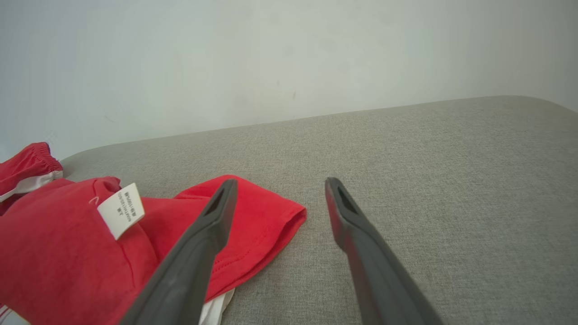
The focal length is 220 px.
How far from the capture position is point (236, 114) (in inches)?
22.49

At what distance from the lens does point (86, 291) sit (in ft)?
0.41

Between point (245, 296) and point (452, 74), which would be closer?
point (245, 296)

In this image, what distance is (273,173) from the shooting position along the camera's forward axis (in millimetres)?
263

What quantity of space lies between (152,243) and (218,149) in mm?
192

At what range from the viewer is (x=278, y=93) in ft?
1.74

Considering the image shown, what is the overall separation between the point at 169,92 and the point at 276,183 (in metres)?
0.47

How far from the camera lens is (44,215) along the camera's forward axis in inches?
5.29

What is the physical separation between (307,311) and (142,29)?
0.62 m

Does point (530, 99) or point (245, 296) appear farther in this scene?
point (530, 99)

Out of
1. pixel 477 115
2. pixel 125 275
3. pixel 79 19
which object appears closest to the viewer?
pixel 125 275

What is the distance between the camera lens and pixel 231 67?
50.8cm

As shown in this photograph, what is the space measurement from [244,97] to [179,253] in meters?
0.52

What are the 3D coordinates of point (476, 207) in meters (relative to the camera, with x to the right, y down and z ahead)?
(0.155, 0.038, 0.180)

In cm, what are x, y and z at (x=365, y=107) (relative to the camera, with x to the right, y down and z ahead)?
(18.0, -12.8, 51.9)

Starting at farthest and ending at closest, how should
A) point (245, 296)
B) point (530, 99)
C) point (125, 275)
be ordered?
point (530, 99) → point (245, 296) → point (125, 275)

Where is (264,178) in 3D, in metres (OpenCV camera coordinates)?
(-0.028, 0.020, 0.257)

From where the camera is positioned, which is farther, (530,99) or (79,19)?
(79,19)

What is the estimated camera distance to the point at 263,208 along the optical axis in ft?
0.66

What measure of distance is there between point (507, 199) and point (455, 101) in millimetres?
250

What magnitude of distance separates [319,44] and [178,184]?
386mm

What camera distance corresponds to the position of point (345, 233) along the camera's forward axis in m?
0.08

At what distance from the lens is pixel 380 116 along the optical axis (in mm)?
353
